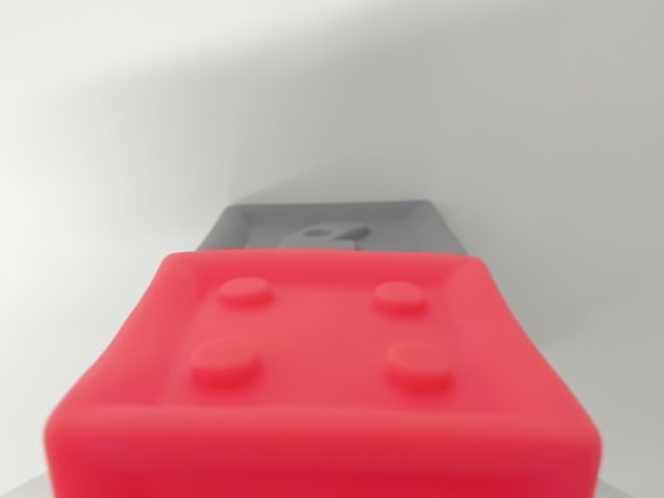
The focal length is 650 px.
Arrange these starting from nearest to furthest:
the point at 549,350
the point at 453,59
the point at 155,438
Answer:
1. the point at 155,438
2. the point at 453,59
3. the point at 549,350

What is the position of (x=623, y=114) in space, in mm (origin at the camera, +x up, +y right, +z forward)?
(34, 73, 164)

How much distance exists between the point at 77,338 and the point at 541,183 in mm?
133

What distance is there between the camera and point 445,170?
16.8 centimetres

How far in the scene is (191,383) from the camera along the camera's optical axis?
75 millimetres

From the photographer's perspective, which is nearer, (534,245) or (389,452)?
(389,452)

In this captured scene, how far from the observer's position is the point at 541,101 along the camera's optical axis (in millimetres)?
163

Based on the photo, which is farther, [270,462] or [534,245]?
[534,245]

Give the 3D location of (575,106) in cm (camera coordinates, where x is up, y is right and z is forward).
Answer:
(3.6, 6.1, 16.3)

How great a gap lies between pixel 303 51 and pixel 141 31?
1.56 inches

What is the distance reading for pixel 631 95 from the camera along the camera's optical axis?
16.2 centimetres

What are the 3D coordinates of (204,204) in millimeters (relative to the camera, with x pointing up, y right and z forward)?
(12, -34, 171)

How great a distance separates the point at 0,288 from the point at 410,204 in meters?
0.114

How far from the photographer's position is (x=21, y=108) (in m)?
0.165

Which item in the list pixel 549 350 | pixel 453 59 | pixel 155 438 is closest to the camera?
pixel 155 438

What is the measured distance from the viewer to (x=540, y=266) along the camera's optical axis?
17.5 centimetres

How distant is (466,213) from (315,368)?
0.103 meters

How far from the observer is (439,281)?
10.3 cm

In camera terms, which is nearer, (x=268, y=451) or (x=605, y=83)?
(x=268, y=451)

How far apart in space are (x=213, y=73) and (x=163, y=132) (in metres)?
0.020

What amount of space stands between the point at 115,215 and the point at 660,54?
5.65 inches

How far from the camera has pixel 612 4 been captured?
157mm

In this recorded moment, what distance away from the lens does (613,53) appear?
160 millimetres
